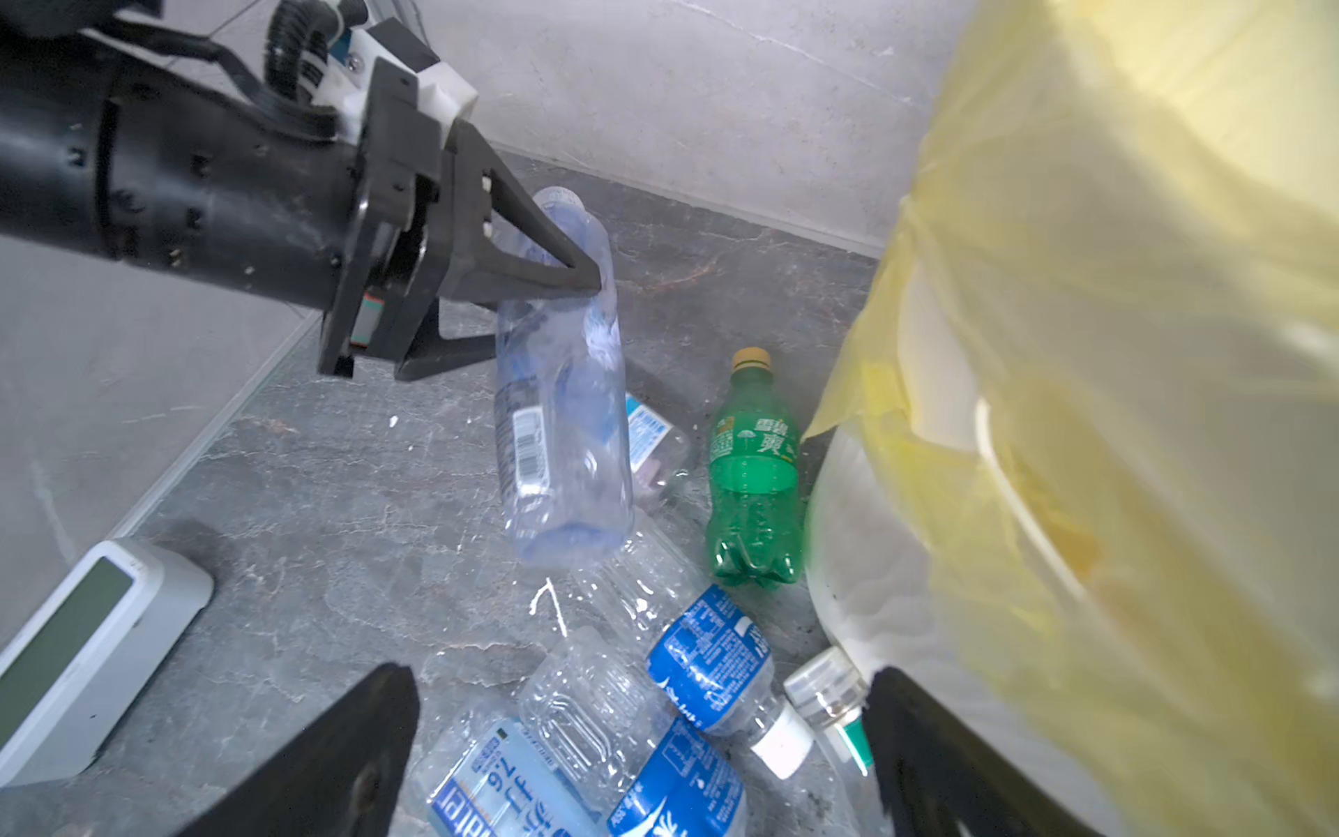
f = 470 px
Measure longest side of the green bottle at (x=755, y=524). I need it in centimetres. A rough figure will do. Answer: 16 cm
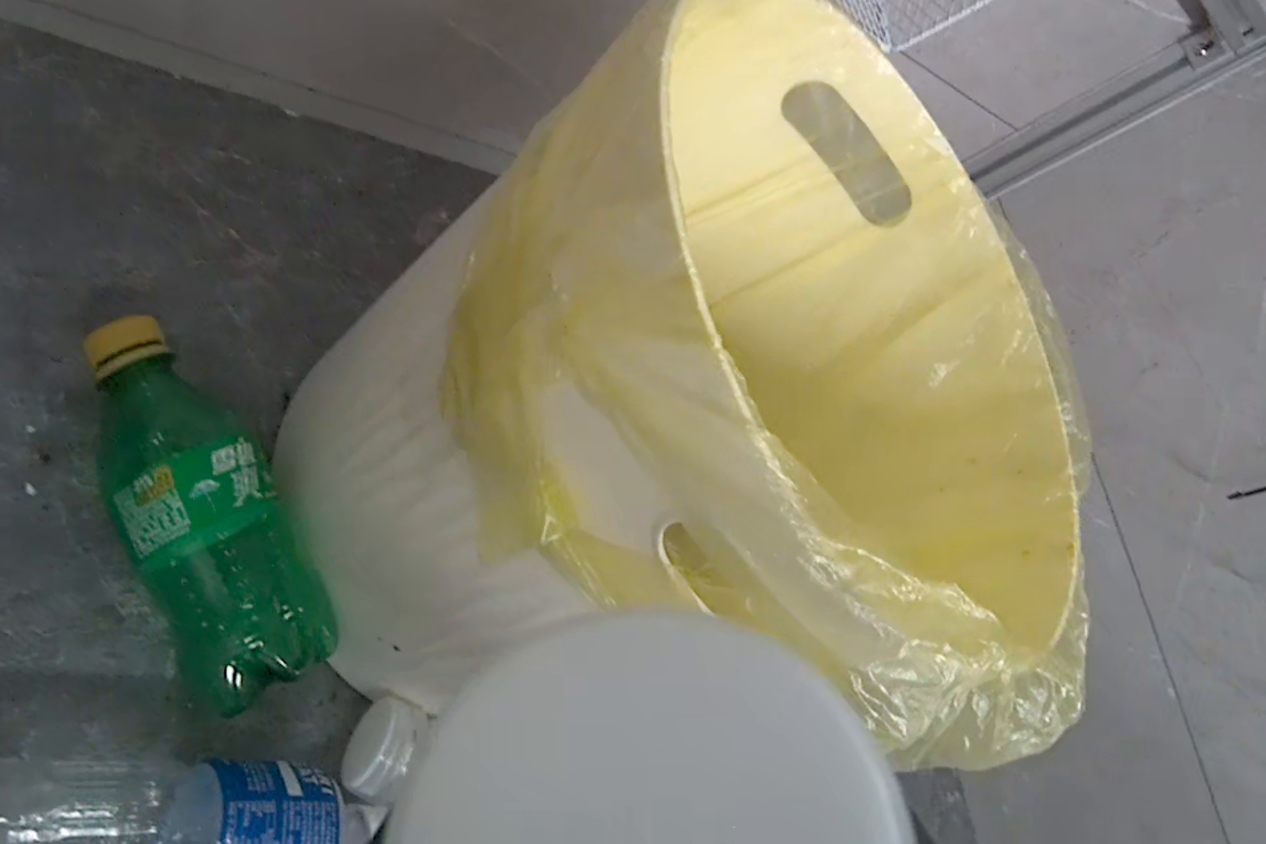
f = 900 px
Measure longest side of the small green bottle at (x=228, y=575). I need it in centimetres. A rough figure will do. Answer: 16 cm
